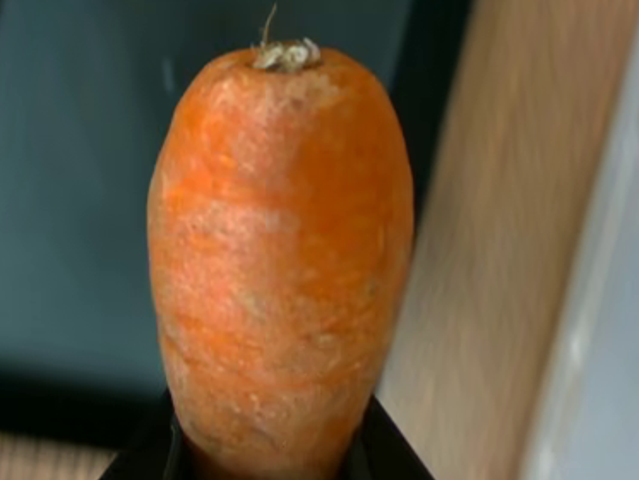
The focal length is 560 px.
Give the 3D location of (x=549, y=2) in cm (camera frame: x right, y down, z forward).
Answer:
(9.6, -10.0, 23.7)

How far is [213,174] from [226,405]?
0.030 meters

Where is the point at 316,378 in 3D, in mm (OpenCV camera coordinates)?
(-1, 17, 70)

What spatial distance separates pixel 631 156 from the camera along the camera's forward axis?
0.816ft

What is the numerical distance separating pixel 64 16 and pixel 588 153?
0.222 meters

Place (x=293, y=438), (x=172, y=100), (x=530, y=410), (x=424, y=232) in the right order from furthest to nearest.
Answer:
(x=530, y=410) > (x=424, y=232) > (x=172, y=100) > (x=293, y=438)

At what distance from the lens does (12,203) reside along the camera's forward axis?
19.6 centimetres

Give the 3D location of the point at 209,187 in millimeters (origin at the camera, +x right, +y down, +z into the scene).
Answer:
(-13, -6, 64)

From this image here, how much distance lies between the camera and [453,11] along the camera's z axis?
228 mm

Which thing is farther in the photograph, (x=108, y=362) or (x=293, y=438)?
(x=108, y=362)

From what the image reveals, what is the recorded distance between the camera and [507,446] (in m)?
0.259

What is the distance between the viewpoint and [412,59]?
227mm

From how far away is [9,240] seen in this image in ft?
0.648

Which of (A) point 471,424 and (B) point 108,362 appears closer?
(B) point 108,362

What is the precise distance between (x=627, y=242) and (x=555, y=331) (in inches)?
1.95

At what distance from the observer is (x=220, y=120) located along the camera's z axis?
0.206 feet

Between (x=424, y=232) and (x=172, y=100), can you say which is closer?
(x=172, y=100)

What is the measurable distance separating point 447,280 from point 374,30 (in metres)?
0.108

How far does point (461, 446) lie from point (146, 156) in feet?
0.600

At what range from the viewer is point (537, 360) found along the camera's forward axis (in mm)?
257

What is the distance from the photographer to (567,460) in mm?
265

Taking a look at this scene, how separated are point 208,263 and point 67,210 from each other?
0.517 feet

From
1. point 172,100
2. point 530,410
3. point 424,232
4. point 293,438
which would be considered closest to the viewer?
point 293,438
